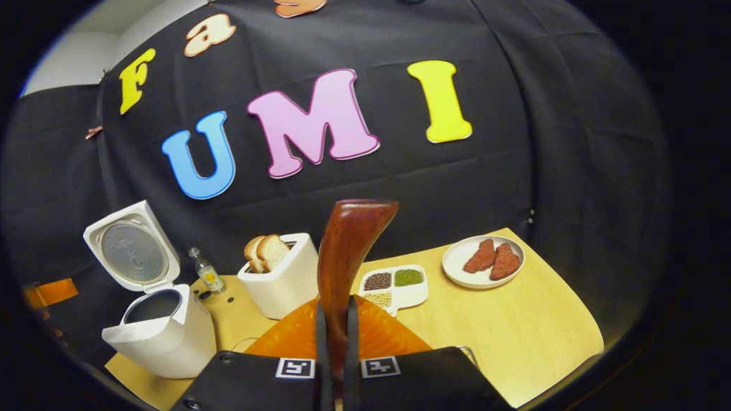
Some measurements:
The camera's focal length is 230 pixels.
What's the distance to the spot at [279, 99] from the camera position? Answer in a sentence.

It's 58.7 cm away.

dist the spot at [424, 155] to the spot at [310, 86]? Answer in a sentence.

It's about 42.1 cm.

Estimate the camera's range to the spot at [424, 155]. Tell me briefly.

Estimated at 66.3 cm.

